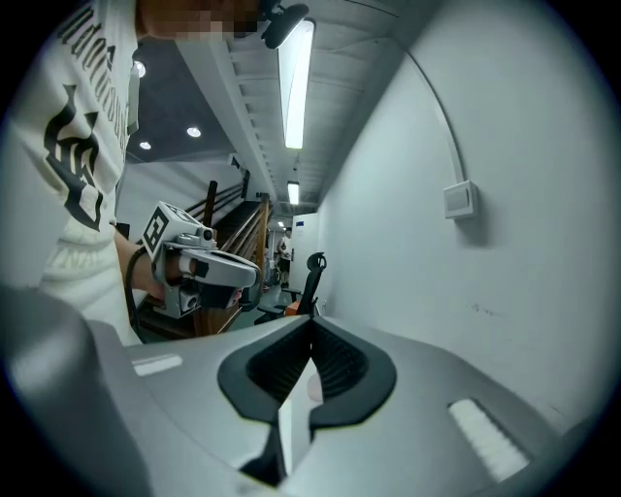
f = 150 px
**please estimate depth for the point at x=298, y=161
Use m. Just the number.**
2.27

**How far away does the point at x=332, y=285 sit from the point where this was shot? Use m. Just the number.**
1.66

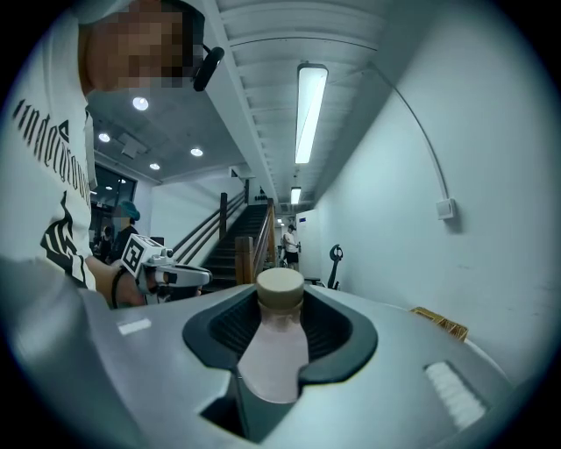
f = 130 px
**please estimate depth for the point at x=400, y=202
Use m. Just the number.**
0.74

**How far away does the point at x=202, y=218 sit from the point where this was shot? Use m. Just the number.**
2.78

